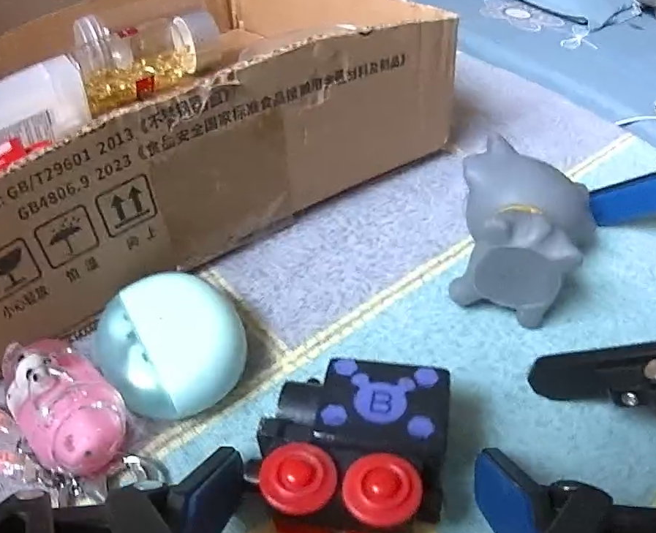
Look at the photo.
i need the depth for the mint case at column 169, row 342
6.6 inches.
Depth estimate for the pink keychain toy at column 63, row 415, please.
5.8 inches.
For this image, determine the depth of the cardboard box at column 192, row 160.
7.5 inches.
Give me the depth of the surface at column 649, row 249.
8.9 inches.
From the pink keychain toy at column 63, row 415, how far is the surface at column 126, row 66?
9.2 inches.
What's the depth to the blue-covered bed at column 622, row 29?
31.3 inches.
